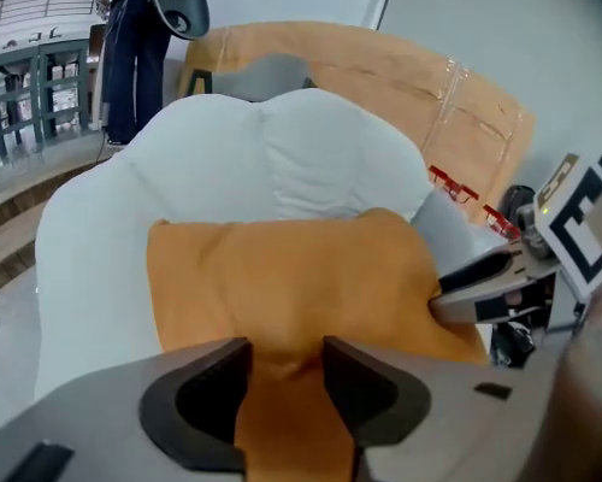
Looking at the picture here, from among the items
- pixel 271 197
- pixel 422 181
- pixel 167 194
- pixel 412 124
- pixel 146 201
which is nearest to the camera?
pixel 146 201

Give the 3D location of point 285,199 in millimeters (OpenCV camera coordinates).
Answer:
(-28, -80, 342)

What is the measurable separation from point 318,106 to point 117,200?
0.39 metres

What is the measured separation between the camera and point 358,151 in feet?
1.21

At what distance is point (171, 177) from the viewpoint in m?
0.20

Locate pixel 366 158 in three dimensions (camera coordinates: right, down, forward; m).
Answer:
(0.147, -0.182, 0.377)

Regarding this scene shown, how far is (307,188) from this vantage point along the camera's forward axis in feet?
1.14

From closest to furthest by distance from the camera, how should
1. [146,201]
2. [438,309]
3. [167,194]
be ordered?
1. [438,309]
2. [146,201]
3. [167,194]

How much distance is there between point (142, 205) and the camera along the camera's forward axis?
0.561ft

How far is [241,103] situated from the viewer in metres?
0.27

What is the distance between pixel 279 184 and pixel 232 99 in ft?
0.58

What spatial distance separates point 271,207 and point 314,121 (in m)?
0.20

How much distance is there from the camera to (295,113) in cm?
31.5

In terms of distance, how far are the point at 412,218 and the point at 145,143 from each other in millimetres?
551

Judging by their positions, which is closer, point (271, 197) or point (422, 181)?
point (271, 197)

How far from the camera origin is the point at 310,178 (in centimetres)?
34.5

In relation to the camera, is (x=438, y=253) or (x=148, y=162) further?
(x=438, y=253)

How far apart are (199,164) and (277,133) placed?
0.16 m

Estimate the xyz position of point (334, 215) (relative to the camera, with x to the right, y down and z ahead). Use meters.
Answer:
(0.071, -0.056, 0.387)

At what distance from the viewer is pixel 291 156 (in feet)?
1.06

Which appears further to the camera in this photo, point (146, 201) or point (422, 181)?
point (422, 181)

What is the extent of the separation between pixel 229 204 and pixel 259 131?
5.77 inches

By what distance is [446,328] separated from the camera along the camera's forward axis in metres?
0.14
